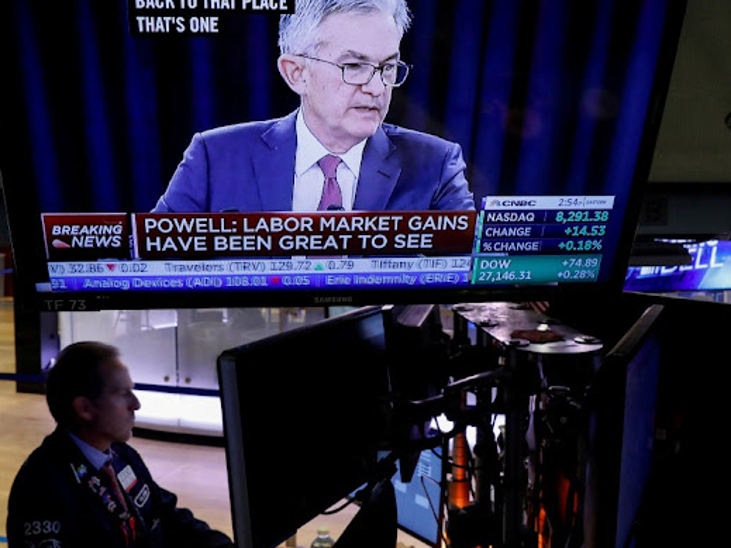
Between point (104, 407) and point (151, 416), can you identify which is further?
point (151, 416)

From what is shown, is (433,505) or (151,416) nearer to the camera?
(433,505)

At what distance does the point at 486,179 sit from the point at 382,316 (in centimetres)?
57

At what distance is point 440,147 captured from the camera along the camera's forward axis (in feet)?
5.61

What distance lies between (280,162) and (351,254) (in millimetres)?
227

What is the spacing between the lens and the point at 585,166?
5.76 feet

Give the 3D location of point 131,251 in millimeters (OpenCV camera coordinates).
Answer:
(-458, -44, 1747)

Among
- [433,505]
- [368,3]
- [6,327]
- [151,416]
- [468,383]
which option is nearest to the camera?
[368,3]

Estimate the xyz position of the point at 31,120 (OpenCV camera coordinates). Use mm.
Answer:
(-616, -283, 1659)

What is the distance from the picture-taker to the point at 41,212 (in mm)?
1722

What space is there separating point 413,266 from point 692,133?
29.3 inches

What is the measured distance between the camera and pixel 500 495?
2.13 meters

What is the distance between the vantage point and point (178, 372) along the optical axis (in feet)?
22.8

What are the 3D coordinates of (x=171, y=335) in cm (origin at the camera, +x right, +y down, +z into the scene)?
(-152, 49, 695)

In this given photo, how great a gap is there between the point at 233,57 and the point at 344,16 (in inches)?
8.5

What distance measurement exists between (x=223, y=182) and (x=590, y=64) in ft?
2.41

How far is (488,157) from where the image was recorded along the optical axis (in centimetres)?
172

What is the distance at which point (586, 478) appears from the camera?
166 centimetres

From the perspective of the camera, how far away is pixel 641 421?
1828mm

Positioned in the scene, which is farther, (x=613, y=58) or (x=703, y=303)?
(x=703, y=303)

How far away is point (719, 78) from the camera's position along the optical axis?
77.9 inches

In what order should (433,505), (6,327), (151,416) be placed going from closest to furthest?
1. (433,505)
2. (151,416)
3. (6,327)

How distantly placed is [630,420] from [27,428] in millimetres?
6204
